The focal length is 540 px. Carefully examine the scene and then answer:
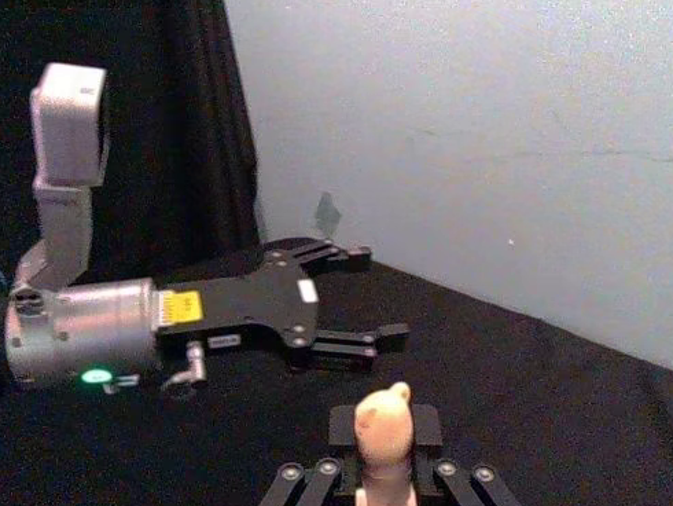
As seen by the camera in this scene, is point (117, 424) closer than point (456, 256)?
Yes

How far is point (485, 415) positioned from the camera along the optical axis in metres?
0.423

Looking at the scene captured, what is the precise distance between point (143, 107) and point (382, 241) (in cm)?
48.1

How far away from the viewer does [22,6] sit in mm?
792

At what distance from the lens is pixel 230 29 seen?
89.5 centimetres

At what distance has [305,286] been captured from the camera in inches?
13.75

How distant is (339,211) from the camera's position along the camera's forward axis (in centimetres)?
78.9

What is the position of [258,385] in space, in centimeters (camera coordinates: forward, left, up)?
(50.6, 7.2, -12.3)

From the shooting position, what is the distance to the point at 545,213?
1.678 feet

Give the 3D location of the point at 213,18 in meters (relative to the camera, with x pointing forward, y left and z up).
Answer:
(0.878, 0.198, 0.379)

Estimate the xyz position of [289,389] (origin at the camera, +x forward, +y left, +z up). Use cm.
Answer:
(49.2, 4.2, -12.4)

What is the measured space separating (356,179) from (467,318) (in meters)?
0.266

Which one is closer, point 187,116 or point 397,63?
point 397,63

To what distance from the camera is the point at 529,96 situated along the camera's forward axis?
1.611 feet

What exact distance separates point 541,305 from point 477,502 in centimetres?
46.2

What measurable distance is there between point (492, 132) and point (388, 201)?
19.1 centimetres

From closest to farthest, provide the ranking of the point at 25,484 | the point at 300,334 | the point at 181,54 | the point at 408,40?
the point at 300,334, the point at 25,484, the point at 408,40, the point at 181,54

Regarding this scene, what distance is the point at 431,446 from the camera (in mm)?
142

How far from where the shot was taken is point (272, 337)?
32.6 centimetres

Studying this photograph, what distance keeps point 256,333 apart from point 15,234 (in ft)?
2.277

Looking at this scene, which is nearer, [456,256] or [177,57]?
[456,256]

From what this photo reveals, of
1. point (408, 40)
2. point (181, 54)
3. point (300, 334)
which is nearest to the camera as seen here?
point (300, 334)

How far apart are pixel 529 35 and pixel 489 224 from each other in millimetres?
192
